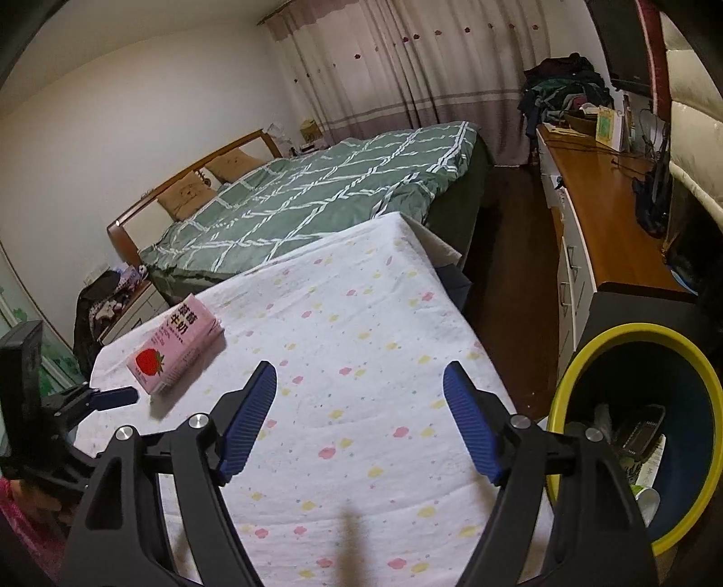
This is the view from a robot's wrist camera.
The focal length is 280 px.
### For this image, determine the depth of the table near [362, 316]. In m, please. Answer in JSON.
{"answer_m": 0.24}

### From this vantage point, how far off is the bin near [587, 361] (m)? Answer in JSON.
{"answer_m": 0.18}

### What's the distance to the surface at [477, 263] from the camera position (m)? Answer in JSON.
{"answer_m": 1.41}

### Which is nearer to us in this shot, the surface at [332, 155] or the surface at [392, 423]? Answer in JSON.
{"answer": "surface at [392, 423]"}

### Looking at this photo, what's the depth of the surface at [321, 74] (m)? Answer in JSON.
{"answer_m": 2.33}

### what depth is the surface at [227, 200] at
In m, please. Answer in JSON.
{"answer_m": 1.84}

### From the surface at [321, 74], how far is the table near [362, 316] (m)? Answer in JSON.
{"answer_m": 3.26}

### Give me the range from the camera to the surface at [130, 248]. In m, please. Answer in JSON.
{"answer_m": 1.57}

